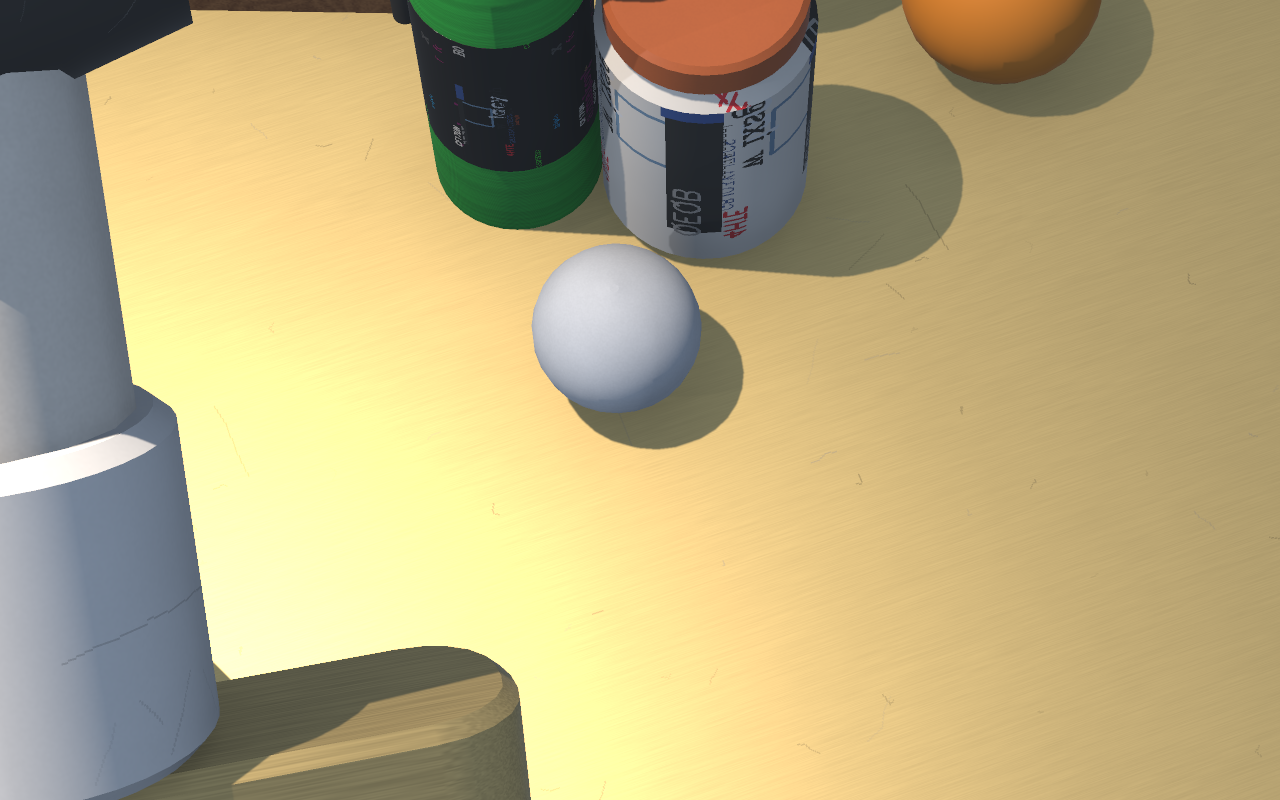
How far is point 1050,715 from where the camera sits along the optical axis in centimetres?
83.4

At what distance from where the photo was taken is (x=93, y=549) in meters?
0.359

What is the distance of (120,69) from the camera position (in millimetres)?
948

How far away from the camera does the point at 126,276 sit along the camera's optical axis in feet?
2.986

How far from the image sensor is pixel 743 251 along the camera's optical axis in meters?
0.903

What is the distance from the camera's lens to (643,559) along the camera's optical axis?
2.821 ft

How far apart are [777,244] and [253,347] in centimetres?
18.7

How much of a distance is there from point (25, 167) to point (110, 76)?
61.5 cm

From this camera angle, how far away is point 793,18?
2.652 ft

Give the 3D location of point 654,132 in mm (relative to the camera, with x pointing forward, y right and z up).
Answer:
(835, 5, 86)

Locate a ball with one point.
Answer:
[616, 328]

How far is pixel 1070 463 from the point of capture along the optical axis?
2.861 ft

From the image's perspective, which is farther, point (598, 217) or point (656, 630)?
point (598, 217)

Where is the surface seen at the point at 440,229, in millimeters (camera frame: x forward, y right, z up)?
(916, -71, 60)

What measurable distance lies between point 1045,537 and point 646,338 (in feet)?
0.491

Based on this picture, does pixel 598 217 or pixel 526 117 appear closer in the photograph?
pixel 526 117

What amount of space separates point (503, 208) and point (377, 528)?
122 millimetres

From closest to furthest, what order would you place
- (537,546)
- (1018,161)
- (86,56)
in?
(86,56)
(537,546)
(1018,161)
